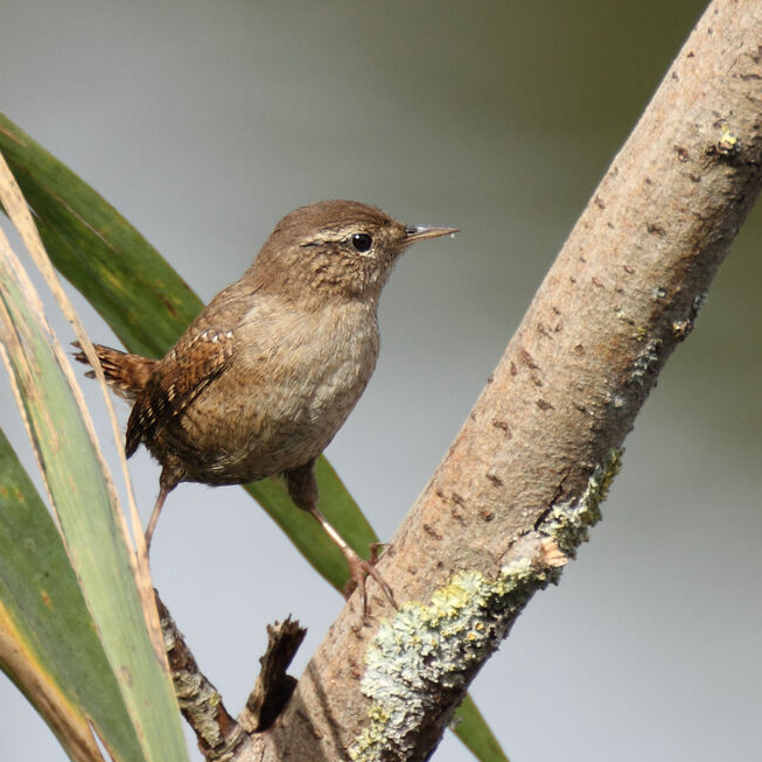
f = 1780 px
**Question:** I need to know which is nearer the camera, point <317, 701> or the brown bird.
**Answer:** Point <317, 701>.

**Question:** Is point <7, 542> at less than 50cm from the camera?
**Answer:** Yes.

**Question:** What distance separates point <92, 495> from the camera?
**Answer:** 21.3cm.

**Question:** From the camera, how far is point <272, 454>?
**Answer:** 35.2cm.

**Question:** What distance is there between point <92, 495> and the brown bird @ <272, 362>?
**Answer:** 14.4cm.

